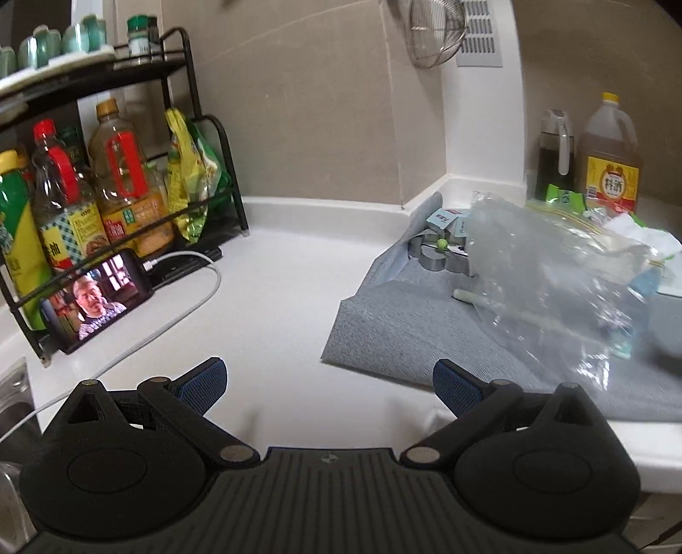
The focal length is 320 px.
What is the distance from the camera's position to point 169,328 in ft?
1.075

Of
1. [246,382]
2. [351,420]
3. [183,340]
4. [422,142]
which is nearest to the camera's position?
[351,420]

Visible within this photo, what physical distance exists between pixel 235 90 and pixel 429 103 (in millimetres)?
302

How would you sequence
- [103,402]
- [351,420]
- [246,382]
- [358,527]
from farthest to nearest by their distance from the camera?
[246,382] > [351,420] > [103,402] > [358,527]

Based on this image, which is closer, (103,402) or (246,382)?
(103,402)

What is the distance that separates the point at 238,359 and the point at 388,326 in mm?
136

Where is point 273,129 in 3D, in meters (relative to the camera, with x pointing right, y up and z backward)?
(-0.090, 0.237, -0.431)

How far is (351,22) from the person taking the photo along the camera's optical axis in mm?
288

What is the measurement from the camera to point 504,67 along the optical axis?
37.8cm

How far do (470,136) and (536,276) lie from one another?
0.392 meters

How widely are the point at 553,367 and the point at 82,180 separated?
54.5 cm

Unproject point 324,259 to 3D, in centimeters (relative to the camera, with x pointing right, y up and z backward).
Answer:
(-1.3, 3.9, -42.5)

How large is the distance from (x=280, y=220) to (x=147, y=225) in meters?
0.213

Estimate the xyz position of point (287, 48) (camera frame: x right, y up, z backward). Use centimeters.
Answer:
(-6.4, 32.8, -34.6)

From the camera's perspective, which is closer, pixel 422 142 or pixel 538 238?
pixel 538 238

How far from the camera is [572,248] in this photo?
7.96 inches

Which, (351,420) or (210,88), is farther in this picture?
(210,88)

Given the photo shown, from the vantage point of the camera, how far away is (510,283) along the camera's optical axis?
0.693ft

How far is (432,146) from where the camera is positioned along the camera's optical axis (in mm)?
452

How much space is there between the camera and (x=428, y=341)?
0.728 feet

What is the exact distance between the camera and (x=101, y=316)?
33.7cm

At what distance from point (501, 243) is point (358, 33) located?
295 millimetres

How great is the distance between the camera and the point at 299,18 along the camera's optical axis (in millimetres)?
311
